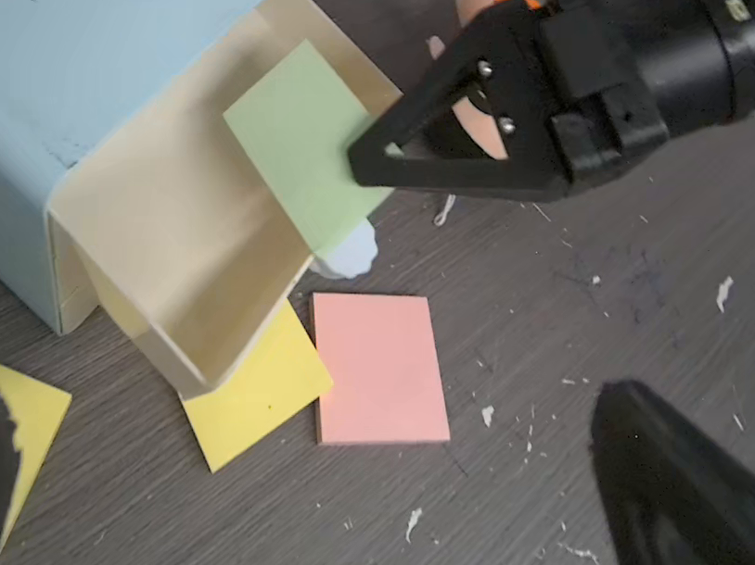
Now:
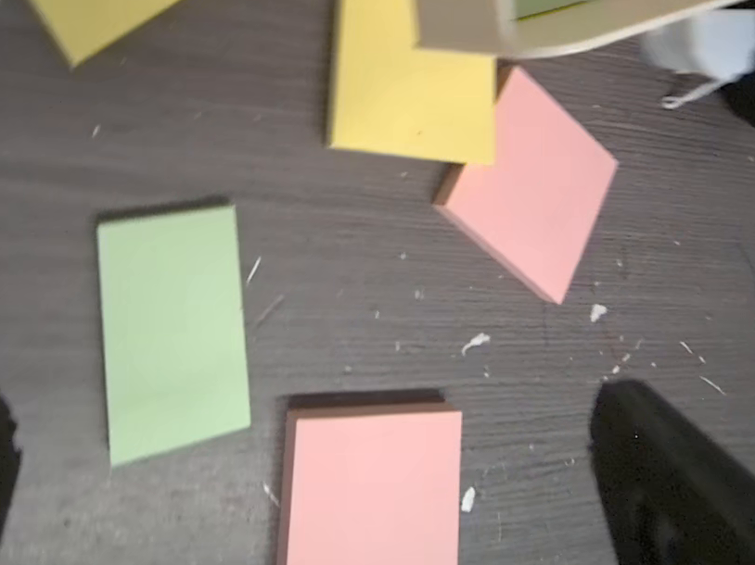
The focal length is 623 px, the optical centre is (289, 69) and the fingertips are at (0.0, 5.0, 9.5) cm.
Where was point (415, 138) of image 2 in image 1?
[269, 412]
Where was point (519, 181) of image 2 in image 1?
[365, 374]
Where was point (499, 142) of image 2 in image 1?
[330, 362]
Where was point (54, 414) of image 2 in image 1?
out of view
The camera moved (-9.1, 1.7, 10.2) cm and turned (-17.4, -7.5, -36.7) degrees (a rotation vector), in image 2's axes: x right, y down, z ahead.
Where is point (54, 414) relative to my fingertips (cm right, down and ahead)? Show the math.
Match in image 1: out of view, so can't triangulate
Depth ≈ 21.6 cm
Right of the camera ≈ -8.2 cm
Down from the camera ≈ 11.3 cm
From the fingertips = (right, down, depth) - fingertips = (-8.2, 11.3, 21.6) - (0.0, 5.0, 9.5) = (-8.2, 6.3, 12.1) cm
Would closing now pinch that exact spot? no
